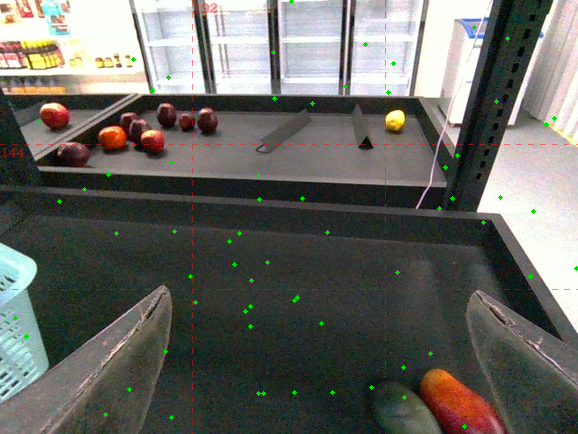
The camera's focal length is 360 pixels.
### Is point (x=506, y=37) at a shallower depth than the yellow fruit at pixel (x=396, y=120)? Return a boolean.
True

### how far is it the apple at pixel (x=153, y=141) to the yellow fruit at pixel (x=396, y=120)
About 84.1 cm.

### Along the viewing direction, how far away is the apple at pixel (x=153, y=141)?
About 117.7 cm.

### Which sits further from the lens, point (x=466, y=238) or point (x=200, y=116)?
Point (x=200, y=116).

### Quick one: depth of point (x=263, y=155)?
About 115.9 cm.

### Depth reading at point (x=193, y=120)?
About 139.2 cm.

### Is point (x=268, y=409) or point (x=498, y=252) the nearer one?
Point (x=268, y=409).

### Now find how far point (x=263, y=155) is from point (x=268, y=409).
About 82.6 cm.

